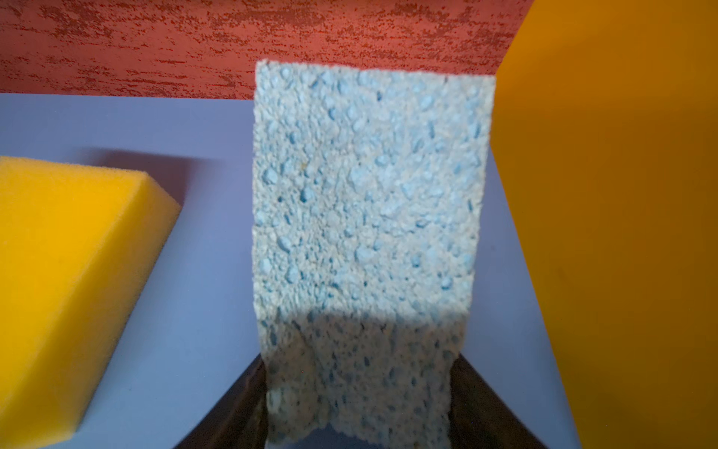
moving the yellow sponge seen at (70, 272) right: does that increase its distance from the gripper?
Nope.

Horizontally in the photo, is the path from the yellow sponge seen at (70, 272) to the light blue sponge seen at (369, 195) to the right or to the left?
Right.

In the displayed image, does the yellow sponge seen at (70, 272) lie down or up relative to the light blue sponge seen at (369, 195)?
Down.

